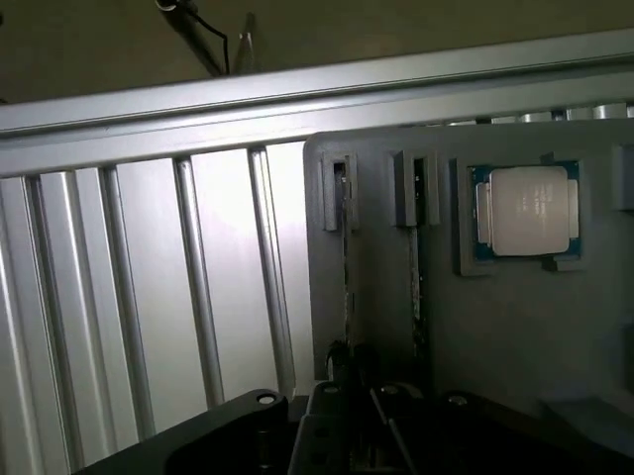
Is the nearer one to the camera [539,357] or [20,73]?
[539,357]

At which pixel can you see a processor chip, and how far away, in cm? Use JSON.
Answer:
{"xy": [525, 208], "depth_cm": 17.9}

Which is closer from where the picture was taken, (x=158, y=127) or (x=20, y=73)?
(x=158, y=127)

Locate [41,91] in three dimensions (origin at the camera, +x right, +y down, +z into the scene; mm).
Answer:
(-765, -419, 1072)

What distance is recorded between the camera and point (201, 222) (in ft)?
0.664

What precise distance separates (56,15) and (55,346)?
1247mm

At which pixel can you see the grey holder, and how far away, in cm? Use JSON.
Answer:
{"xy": [496, 328], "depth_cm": 19.5}

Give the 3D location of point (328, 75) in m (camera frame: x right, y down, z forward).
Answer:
(0.006, -0.085, 0.198)

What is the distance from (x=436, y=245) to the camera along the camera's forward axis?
0.629ft

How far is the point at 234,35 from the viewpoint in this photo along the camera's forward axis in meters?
1.061

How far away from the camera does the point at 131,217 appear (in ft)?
0.661

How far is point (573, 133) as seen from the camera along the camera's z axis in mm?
192

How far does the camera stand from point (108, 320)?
20.3 centimetres

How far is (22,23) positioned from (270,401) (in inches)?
55.59

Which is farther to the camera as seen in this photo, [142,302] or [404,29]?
[404,29]

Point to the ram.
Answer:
(348, 247)

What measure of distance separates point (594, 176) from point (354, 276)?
0.131 meters

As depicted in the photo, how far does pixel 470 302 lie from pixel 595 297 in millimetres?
65

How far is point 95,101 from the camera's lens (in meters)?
0.197

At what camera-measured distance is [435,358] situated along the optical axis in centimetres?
19.5
